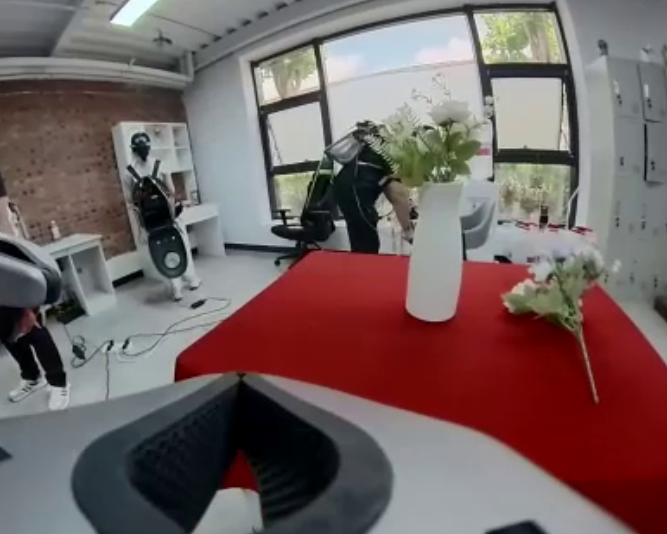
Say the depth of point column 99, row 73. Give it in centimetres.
~162.6 cm.
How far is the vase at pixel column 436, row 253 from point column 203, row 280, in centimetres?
~275.8 cm.
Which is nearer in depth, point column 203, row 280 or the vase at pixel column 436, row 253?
The vase at pixel column 436, row 253.
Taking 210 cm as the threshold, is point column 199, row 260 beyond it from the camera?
Yes.
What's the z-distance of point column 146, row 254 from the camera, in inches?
~103.7 in.
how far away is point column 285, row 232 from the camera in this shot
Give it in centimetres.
~270.7 cm.
